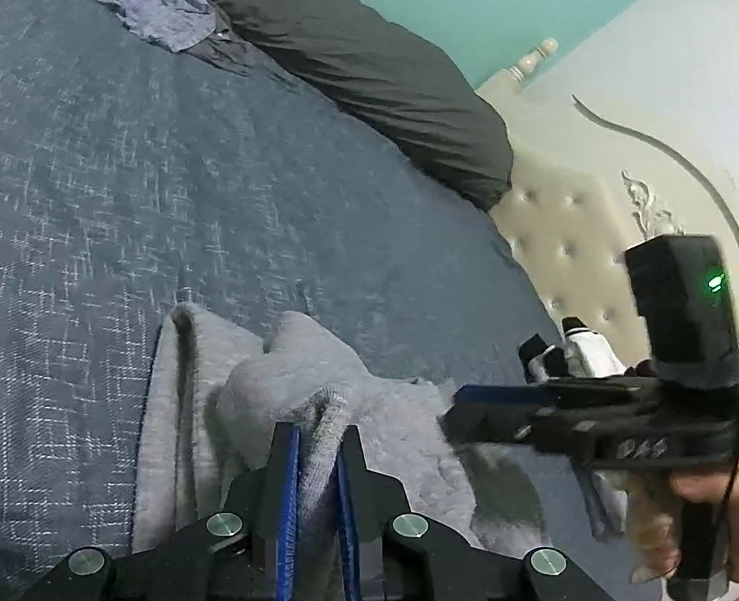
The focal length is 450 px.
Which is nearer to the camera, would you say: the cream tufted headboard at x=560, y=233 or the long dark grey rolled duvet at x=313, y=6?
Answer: long dark grey rolled duvet
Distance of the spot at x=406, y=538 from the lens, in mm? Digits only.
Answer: 73
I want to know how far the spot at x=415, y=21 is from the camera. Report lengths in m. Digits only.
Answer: 1.092
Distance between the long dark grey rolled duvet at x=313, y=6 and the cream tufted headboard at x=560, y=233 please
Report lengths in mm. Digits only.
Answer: 807
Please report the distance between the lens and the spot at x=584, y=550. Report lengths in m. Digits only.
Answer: 0.505
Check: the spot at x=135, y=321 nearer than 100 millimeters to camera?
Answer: nope
